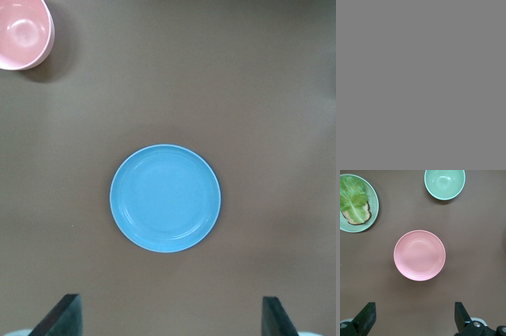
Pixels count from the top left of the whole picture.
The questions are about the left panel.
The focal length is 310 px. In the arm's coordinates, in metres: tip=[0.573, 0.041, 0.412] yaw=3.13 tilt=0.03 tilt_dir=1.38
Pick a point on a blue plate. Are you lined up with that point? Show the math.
Blue plate: pixel (165, 198)
Going straight down, the gripper lands at: (188, 192)
Error right in the picture ≈ -0.042 m
Error up in the picture ≈ -0.011 m
Picture right, in the arm's axes = (cos(yaw), sin(yaw)) = (cos(3.13), sin(3.13)) = (-1.000, 0.012)
Picture up, in the arm's axes = (-sin(yaw), cos(yaw)) = (-0.012, -1.000)
Move = error right × picture right + error up × picture up = -0.042 × (-1.000, 0.012) + (-0.011) × (-0.012, -1.000) = (0.042, 0.010) m
Goal = tip + move = (0.573, 0.041) + (0.042, 0.010) = (0.615, 0.051) m
Length of the move = √(0.042² + 0.010²) = 0.043 m
Lined up (within 0.02 m)? 0.043 ≥ 0.02, so no
